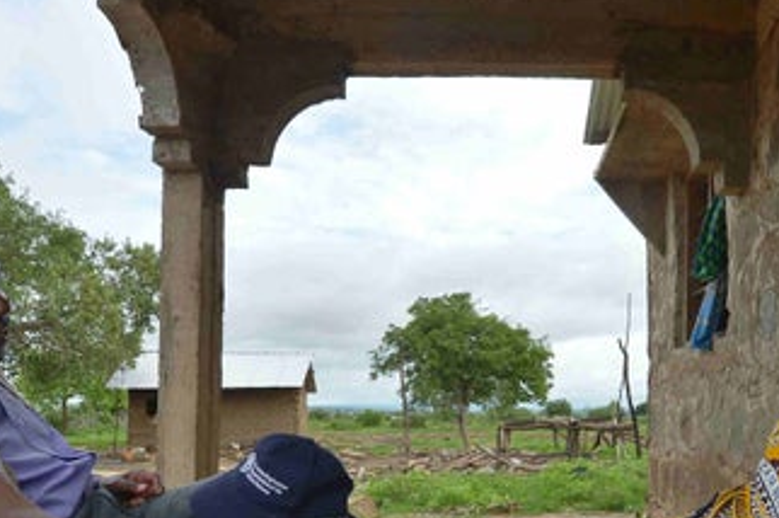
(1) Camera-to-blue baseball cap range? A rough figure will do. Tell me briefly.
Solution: The depth is 1.8 meters.
